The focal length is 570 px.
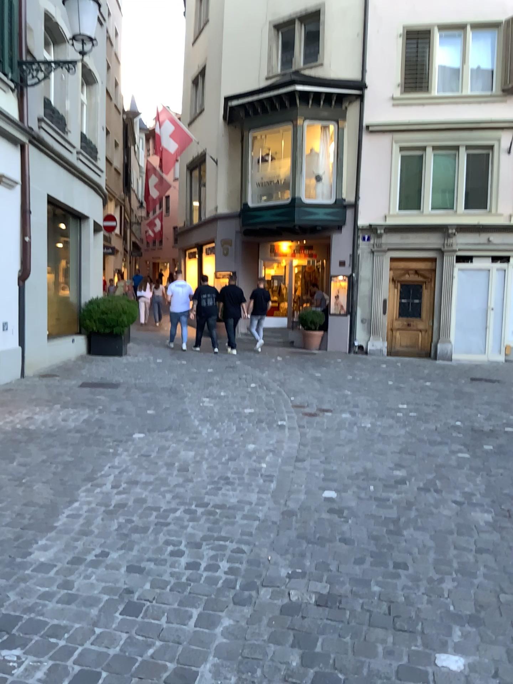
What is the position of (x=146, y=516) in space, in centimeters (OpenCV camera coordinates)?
(-60, 101, 317)

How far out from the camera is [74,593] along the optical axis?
2.37 metres

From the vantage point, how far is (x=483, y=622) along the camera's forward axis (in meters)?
2.22

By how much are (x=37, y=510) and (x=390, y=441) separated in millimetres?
2921

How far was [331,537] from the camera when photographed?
297 cm

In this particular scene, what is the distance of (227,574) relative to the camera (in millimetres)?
2568

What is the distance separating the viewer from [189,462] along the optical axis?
4.18 meters

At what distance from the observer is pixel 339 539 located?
2943 mm

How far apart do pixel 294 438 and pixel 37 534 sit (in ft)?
8.33

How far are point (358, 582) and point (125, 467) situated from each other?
199 cm

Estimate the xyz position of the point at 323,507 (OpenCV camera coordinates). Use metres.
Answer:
(0.40, 1.02, 3.38)

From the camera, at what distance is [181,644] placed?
207 cm

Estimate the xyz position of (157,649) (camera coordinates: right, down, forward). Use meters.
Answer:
(-0.35, 1.12, 2.03)

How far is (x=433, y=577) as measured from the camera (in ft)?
8.42

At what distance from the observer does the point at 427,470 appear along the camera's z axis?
408 cm

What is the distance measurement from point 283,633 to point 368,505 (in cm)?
140
